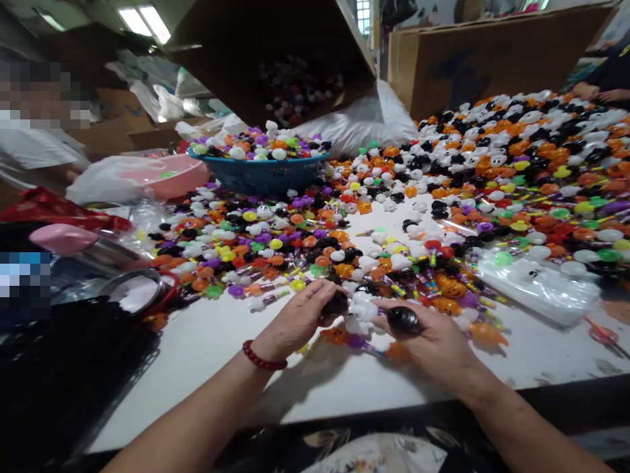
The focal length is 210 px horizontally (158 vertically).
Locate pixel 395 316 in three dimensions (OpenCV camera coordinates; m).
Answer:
(0.083, 0.108, 0.204)

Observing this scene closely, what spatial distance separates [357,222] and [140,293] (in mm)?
557

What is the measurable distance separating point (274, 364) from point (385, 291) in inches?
9.00

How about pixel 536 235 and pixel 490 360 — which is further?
pixel 536 235

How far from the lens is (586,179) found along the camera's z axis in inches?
14.82

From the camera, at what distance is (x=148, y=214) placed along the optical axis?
2.522 ft

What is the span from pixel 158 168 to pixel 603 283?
4.179 ft

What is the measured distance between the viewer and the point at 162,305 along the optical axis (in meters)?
0.491

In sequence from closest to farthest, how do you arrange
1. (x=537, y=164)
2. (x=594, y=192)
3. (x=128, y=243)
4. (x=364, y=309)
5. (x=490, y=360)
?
(x=364, y=309) → (x=490, y=360) → (x=594, y=192) → (x=537, y=164) → (x=128, y=243)

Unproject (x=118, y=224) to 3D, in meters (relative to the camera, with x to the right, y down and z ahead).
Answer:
(-0.514, -0.043, 0.664)

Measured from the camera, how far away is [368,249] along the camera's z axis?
1.584ft

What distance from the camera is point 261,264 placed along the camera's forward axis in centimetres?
49.7

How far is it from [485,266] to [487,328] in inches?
6.62

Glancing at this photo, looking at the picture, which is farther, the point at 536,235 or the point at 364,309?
the point at 536,235

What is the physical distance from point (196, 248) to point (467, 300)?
1.857 ft

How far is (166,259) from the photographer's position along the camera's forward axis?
57.8 cm

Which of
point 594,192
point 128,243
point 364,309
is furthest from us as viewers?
point 128,243

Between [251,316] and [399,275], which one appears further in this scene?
[251,316]

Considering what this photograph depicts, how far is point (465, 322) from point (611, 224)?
1.321 feet

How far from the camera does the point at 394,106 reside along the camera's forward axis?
2.425 ft

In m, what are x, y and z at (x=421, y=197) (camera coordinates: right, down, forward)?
(0.344, -0.166, 0.636)

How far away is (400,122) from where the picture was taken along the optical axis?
2.396 ft

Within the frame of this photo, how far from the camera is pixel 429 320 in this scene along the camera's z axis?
0.211 meters
